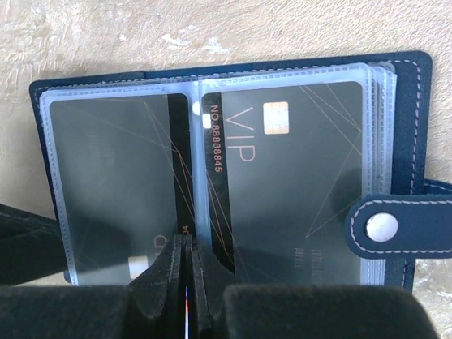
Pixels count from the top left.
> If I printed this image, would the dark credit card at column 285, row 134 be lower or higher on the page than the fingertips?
higher
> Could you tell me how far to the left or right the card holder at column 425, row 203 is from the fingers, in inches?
2.8in right
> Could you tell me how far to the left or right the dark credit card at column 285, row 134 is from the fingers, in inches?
1.3in right
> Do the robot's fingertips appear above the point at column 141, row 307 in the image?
yes
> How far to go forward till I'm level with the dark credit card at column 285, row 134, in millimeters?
10mm
